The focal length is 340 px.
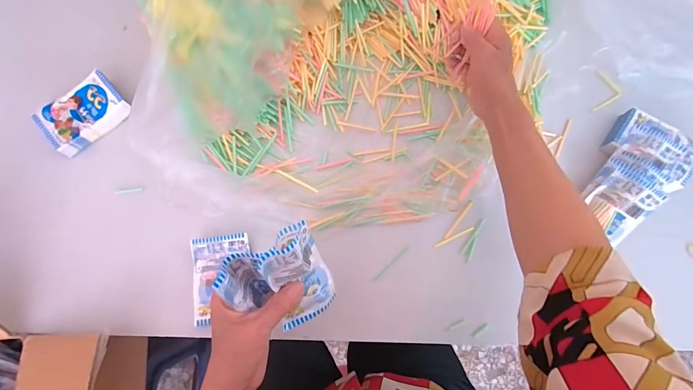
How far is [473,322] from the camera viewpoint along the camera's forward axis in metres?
0.401

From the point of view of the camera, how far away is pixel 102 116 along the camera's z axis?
459mm

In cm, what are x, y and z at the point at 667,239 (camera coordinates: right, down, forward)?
(62.2, 8.7, 65.4)

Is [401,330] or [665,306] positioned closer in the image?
[401,330]

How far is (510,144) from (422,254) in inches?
6.53

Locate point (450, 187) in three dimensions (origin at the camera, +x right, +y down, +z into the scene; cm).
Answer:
(13.5, -1.0, 44.0)

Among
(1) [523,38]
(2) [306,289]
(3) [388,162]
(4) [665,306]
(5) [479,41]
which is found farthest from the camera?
(4) [665,306]

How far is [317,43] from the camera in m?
0.487

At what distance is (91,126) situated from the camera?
45.5 cm

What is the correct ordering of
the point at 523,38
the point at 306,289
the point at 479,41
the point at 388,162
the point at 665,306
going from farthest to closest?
the point at 665,306, the point at 523,38, the point at 388,162, the point at 479,41, the point at 306,289

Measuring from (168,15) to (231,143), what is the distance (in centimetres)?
16.6

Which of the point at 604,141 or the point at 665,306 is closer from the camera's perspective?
the point at 604,141

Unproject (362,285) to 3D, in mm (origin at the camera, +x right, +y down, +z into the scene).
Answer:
(20, 115, 424)

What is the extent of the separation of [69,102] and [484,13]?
1.824ft

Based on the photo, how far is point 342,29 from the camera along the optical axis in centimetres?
49.6

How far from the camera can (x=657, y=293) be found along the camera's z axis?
2.194 ft

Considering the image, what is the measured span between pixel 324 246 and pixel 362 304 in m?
0.086

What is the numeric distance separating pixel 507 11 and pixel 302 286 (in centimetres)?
49.0

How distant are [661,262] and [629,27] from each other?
0.468 meters

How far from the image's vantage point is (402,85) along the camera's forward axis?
0.490 m

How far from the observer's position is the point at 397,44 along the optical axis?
504 millimetres

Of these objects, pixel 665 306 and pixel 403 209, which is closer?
pixel 403 209

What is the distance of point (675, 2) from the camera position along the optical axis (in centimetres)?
47.7
